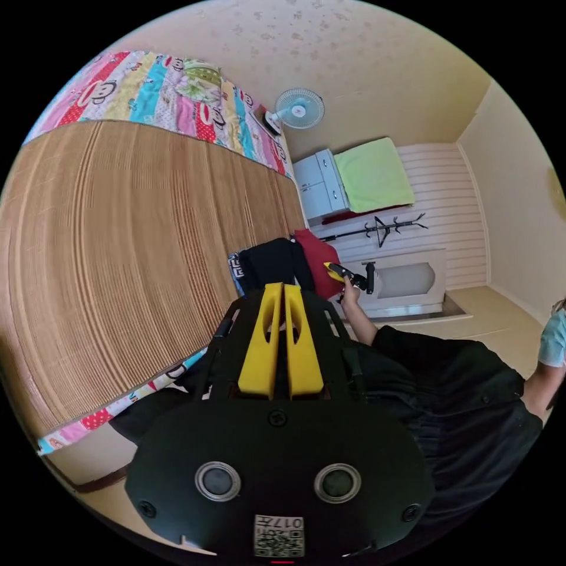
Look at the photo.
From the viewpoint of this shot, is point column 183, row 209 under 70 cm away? yep
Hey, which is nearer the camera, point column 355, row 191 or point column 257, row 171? Point column 257, row 171 is closer to the camera.
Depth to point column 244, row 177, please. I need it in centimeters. Estimated at 76.7 cm.
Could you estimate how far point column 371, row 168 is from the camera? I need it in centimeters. The depth is 183.5 cm.
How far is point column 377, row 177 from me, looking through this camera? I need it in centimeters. The depth is 183.5 cm.
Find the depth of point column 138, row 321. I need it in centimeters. Close to 34.1 cm.
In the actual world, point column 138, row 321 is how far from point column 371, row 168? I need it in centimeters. Best guess: 285.0 cm.
